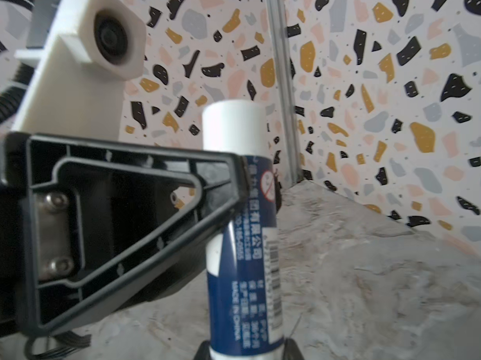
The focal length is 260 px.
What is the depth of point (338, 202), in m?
0.698
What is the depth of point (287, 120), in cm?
77.9
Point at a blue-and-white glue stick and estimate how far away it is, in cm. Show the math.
Position in the image: (247, 339)
Edge pixels: (206, 257), (277, 254)
Size in the image = √((277 − 206)² + (257 − 254)²) = 71 px
Actual size ≈ 2.3 cm
Distance = focal length × actual size ÷ size in the image = 260 × 2.3 ÷ 71 = 8.4 cm
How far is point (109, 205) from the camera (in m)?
0.104
